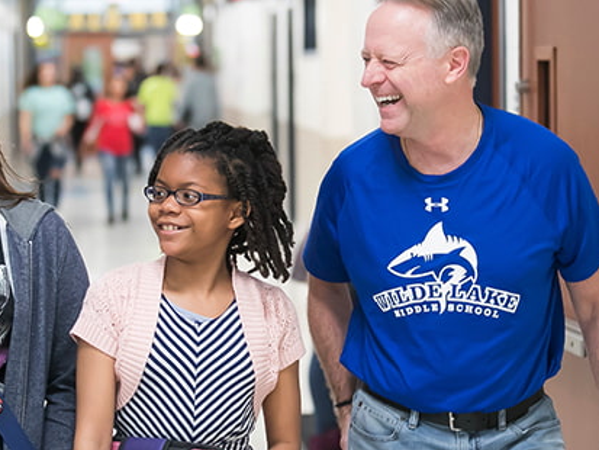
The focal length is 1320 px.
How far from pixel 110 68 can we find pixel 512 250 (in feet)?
138

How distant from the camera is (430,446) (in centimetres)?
230

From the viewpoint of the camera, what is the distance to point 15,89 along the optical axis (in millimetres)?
27999

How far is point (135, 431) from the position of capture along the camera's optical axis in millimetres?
2207

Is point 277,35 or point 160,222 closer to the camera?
point 160,222

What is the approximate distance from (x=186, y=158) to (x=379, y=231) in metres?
0.36

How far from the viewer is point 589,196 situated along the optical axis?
2.31 m

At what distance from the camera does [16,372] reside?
2179 millimetres

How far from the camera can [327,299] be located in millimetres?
2615

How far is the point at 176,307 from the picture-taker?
87.6 inches

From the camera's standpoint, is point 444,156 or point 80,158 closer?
point 444,156

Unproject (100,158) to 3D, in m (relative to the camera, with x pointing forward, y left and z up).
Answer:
(14.55, 2.20, 0.73)

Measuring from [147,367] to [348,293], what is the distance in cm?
60

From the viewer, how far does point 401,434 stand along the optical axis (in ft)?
7.60

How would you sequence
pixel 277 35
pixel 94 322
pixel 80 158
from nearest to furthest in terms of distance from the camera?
pixel 94 322 → pixel 277 35 → pixel 80 158

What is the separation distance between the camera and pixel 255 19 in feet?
64.3

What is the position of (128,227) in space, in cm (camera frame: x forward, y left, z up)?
(1393, 182, -2)

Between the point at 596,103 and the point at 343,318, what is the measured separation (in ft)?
3.86

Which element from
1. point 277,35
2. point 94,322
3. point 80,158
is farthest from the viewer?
point 80,158

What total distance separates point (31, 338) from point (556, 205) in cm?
92

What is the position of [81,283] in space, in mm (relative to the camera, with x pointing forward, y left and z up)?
(2309, 384, -104)

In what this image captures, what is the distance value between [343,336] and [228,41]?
75.1ft
